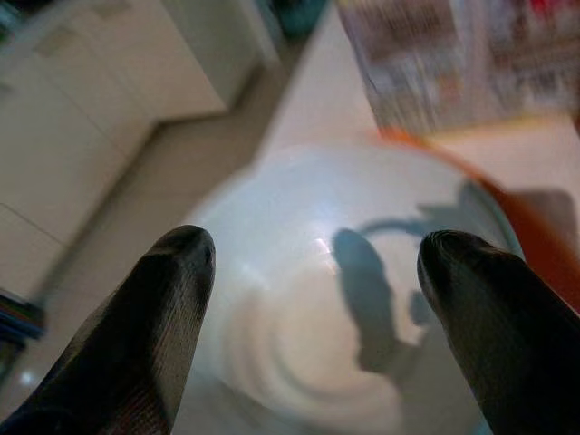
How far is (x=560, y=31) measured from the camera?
0.631ft

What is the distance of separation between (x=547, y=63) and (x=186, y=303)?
23.4 centimetres

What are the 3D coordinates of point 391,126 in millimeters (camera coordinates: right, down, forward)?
(72, -64, 268)

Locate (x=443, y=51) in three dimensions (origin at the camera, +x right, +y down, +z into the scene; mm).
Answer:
(89, -96, 214)

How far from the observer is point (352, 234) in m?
0.20

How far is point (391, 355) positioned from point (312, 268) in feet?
0.19

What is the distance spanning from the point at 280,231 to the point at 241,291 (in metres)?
0.04

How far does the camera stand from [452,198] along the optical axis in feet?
0.52

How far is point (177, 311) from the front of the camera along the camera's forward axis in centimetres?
7.4

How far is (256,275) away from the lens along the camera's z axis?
198 mm

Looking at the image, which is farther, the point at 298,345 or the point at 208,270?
the point at 298,345

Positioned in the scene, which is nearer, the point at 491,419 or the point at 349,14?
the point at 491,419

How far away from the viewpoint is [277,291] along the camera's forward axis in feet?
0.65

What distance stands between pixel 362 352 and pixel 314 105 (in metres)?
0.25

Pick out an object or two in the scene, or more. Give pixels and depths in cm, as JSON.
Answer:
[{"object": "white bowl", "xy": [308, 317], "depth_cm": 19.3}]

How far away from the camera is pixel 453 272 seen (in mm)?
85

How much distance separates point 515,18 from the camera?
0.19 m

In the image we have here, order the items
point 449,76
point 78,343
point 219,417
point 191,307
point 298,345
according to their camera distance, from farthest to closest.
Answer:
1. point 449,76
2. point 298,345
3. point 219,417
4. point 191,307
5. point 78,343
